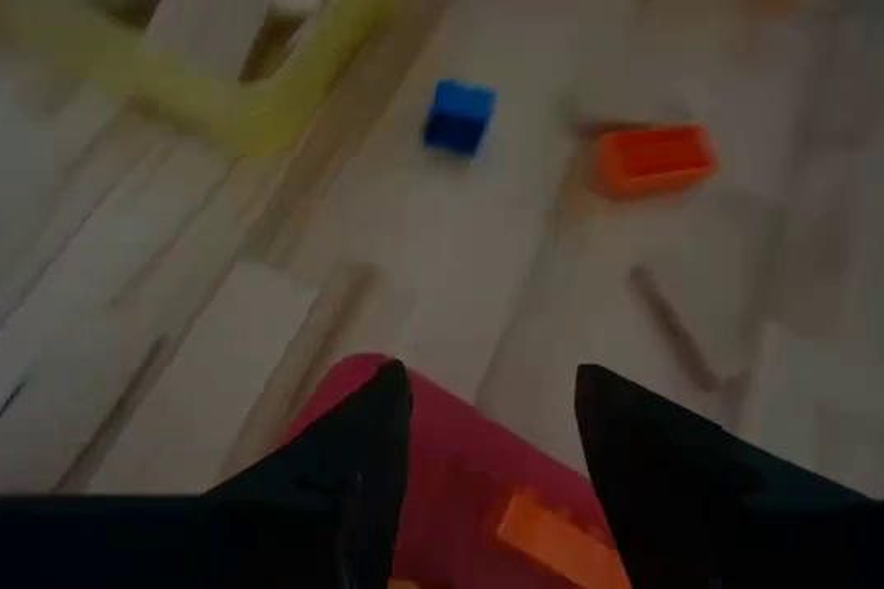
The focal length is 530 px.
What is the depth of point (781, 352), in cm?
30.3
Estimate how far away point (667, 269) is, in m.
0.31
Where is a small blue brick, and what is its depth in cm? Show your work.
Location: (464, 103)
Endpoints: (449, 150), (468, 85)
Apparent size = √((468 − 449)² + (150 − 85)²) = 68 px
True size ≈ 3.6 cm
Distance = focal length × true size / apparent size = 530 × 3.6 / 68 = 28.1 cm
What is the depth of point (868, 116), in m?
0.38
